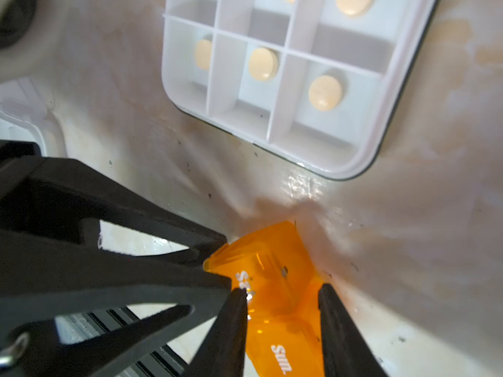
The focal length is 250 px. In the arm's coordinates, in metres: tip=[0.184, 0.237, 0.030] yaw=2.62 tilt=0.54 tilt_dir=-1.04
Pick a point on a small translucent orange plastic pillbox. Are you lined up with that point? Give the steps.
Small translucent orange plastic pillbox: pixel (267, 265)
Where the gripper would land: (287, 302)
Offset right in the picture ≈ -0.008 m
Offset up in the picture ≈ 0.013 m
Picture right, in the arm's axes = (cos(yaw), sin(yaw)) = (cos(2.62), sin(2.62)) = (-0.867, 0.498)
Picture up, in the arm's axes = (-sin(yaw), cos(yaw)) = (-0.498, -0.867)
Move = offset right · picture right + offset up · picture up = -0.008 · (-0.867, 0.498) + 0.013 · (-0.498, -0.867) = (0.000, -0.015) m
Goal = tip + move = (0.184, 0.237) + (0.000, -0.015) = (0.184, 0.222) m
Distance to move = √(0.000² + (-0.015)²) = 0.015 m
Lined up (within 0.02 m)? 0.015 < 0.02, so yes
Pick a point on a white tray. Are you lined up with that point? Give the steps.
White tray: pixel (363, 50)
Where the gripper would land: (287, 302)
Offset right in the picture ≈ 0.021 m
Offset up in the picture ≈ 0.087 m
Picture right, in the arm's axes = (cos(yaw), sin(yaw)) = (cos(2.62), sin(2.62)) = (-0.867, 0.498)
Picture up, in the arm's axes = (-sin(yaw), cos(yaw)) = (-0.498, -0.867)
Move = offset right · picture right + offset up · picture up = 0.021 · (-0.867, 0.498) + 0.087 · (-0.498, -0.867) = (-0.062, -0.065) m
Goal = tip + move = (0.184, 0.237) + (-0.062, -0.065) = (0.122, 0.172) m
Distance to move = √((-0.062)² + (-0.065)²) = 0.090 m
Lined up (within 0.02 m)? 0.090 ≥ 0.02, so no
